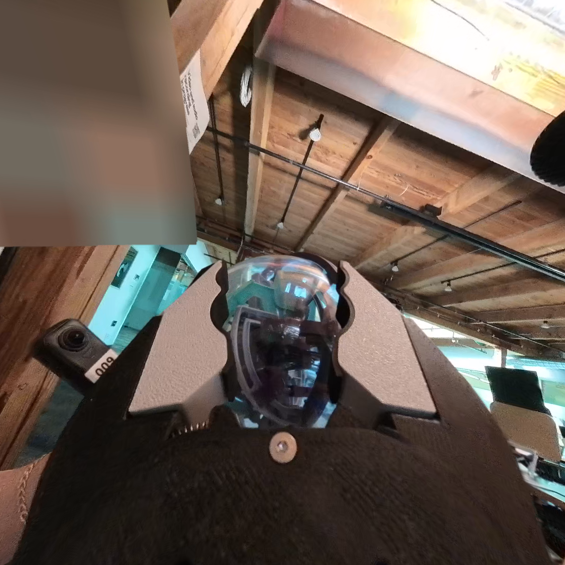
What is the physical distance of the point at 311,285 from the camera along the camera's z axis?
0.519 feet

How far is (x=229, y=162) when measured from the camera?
12.205 ft

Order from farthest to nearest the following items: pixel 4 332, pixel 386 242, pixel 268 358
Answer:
pixel 386 242 → pixel 4 332 → pixel 268 358

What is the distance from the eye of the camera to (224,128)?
10.212 feet

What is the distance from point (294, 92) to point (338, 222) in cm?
224.7

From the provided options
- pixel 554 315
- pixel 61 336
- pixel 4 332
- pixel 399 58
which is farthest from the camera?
pixel 554 315

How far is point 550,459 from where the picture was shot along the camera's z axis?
127.7 centimetres

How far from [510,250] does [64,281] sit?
423.5 centimetres

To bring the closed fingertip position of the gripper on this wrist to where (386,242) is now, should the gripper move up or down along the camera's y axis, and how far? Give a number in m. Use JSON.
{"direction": "up", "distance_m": 0.688}

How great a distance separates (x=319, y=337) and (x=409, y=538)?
11.1cm

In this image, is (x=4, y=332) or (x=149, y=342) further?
(x=4, y=332)

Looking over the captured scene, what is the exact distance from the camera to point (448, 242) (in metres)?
3.857

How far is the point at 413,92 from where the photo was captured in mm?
1334

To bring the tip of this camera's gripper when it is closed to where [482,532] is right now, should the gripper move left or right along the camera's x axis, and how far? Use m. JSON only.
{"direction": "right", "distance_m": 0.033}

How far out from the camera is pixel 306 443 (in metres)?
0.050

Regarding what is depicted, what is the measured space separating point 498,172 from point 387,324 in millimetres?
3310

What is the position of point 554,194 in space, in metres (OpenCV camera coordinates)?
(2.946, -0.948, 2.567)

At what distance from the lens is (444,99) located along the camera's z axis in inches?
54.26

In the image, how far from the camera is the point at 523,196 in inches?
105.79

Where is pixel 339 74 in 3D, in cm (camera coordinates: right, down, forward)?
(30.0, -110.3, 125.5)

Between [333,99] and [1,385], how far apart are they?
298.1cm

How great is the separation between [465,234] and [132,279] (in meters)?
5.700

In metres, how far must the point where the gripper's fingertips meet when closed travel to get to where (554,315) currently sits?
6.950

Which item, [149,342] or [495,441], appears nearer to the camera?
[495,441]

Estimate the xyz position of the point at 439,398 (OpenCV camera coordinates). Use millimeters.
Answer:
(42, 31, 63)

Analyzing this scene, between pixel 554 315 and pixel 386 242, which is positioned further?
pixel 554 315

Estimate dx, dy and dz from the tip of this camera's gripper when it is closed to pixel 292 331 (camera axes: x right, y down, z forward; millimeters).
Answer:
(6, 45, -3)
